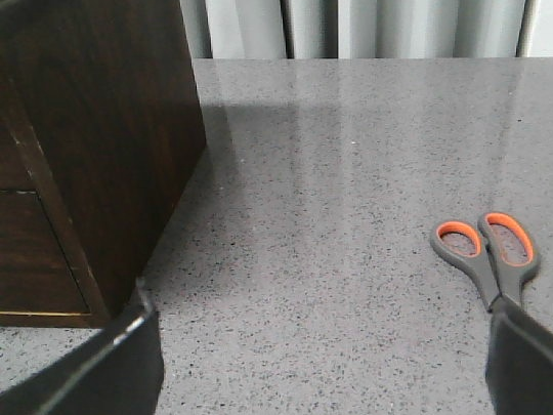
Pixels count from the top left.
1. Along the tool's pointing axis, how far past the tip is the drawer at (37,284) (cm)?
18 centimetres
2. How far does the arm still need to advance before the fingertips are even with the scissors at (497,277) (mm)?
221 millimetres
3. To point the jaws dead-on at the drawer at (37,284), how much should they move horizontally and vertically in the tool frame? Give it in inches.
left by 7 inches / down by 4 inches
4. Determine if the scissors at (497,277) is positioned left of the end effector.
no
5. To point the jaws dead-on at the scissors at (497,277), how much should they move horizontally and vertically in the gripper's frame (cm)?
right by 12 centimetres / down by 11 centimetres
